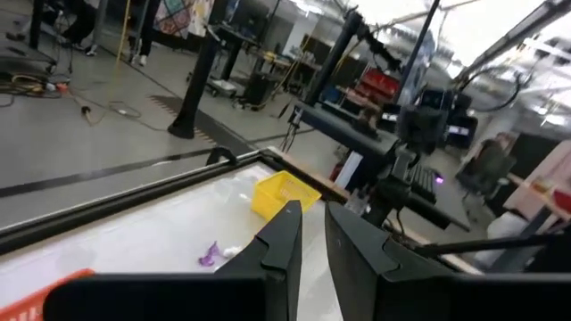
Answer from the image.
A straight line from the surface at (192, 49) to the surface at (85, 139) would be 4.30 metres long.
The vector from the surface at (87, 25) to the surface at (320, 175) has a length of 3.92 metres.
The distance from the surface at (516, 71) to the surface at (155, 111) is 4.70 metres.
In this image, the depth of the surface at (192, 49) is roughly 5.86 metres.
